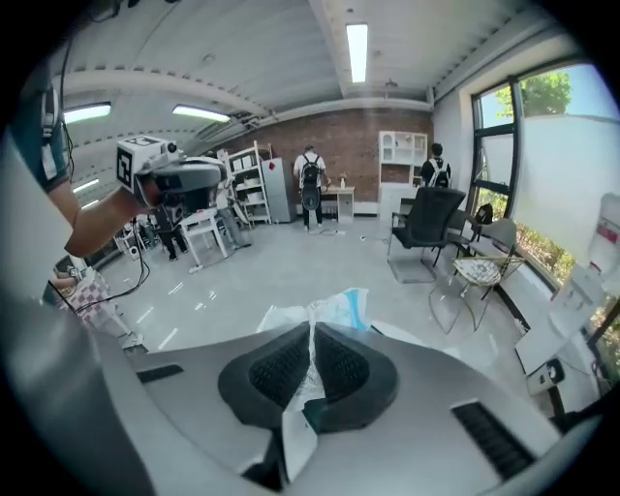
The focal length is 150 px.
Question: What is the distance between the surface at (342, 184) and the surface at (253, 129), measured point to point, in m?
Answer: 3.43

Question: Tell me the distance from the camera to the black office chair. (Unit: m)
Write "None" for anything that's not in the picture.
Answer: 1.26

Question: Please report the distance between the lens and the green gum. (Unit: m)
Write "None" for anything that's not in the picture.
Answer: None

